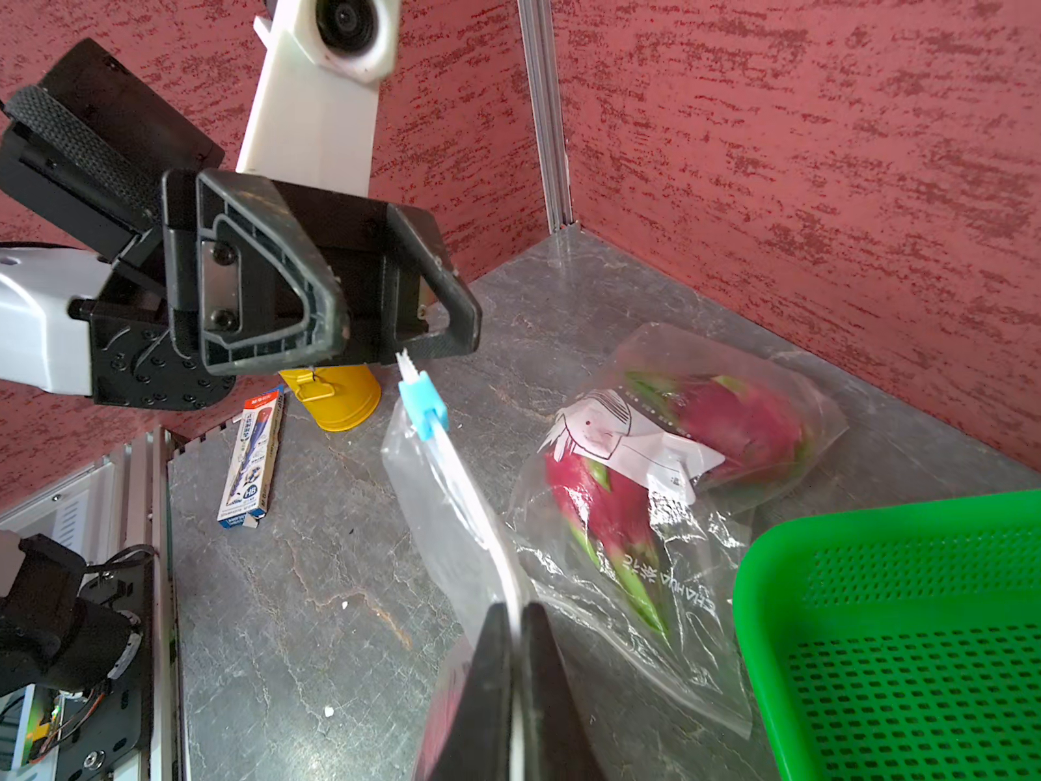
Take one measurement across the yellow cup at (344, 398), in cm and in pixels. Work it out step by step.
Real size ≈ 9.5 cm
Edges: (300, 402), (380, 396)
Size in the image = sqrt((380 - 300)^2 + (402 - 396)^2) = 80 px
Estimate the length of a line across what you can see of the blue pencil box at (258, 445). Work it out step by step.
Real size ≈ 18.3 cm
Edges: (238, 526), (272, 391)
Size in the image = sqrt((272 - 238)^2 + (526 - 391)^2) = 139 px
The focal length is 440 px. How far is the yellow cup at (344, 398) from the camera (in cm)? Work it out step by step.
Depth = focal length * real size / size in the image = 440 * 9.5 / 80 = 52.2 cm
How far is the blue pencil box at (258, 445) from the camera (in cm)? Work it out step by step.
Depth = focal length * real size / size in the image = 440 * 18.3 / 139 = 57.9 cm
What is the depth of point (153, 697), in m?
0.40
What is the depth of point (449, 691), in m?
0.36
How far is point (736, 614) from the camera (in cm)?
27.7
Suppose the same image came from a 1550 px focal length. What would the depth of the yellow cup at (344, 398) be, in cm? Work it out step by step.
Depth = focal length * real size / size in the image = 1550 * 9.5 / 80 = 184.1 cm
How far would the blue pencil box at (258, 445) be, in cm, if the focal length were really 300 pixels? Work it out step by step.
Depth = focal length * real size / size in the image = 300 * 18.3 / 139 = 39.5 cm
